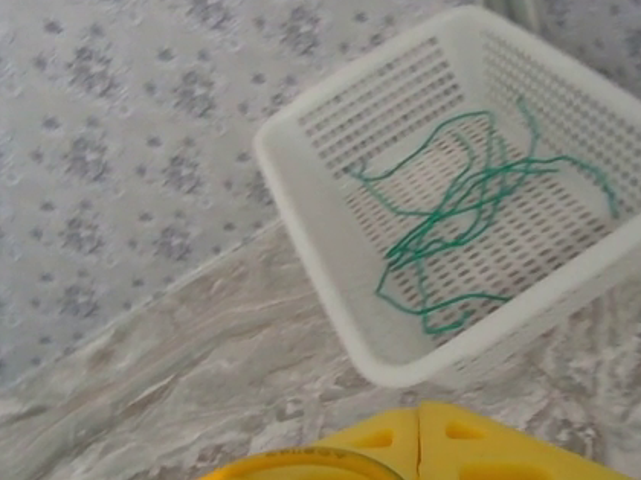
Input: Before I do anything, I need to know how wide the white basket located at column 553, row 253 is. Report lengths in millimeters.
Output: Maybe 265 millimeters.
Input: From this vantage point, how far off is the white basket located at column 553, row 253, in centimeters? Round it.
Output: Somewhere near 49 centimeters.
